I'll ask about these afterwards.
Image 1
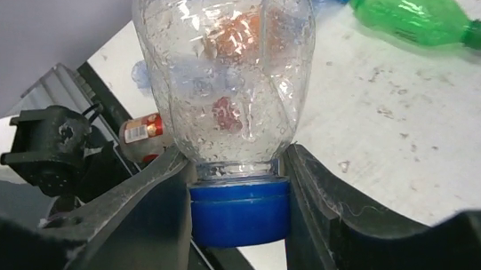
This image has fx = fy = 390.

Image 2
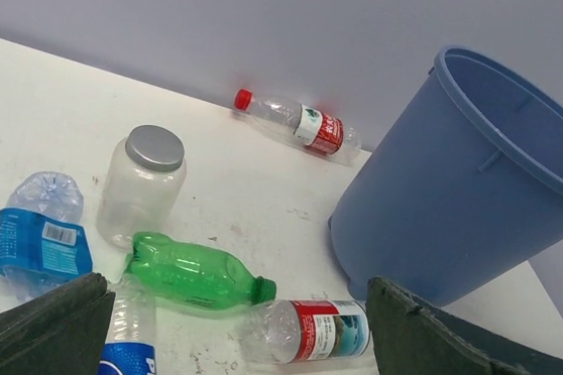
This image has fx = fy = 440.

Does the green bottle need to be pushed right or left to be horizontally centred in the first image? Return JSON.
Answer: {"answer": "left"}
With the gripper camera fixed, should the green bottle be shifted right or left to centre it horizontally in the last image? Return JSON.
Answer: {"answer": "right"}
